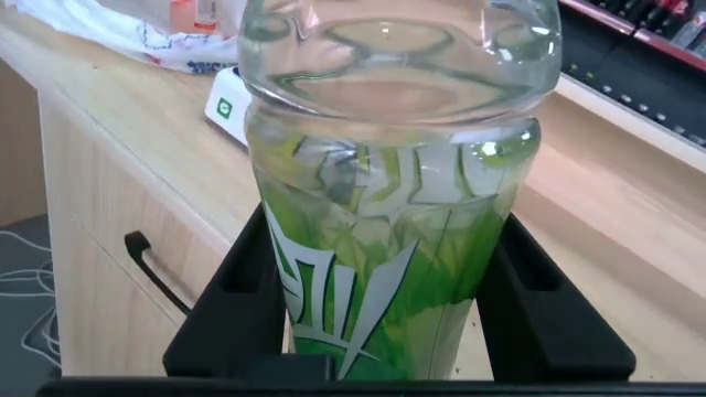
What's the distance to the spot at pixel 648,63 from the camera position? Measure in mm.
1690mm
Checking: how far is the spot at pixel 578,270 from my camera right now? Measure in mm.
458mm
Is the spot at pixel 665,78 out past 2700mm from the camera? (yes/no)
no
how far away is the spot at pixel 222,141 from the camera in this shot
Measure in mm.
371mm
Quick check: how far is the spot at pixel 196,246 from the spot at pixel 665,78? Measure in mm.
2151mm
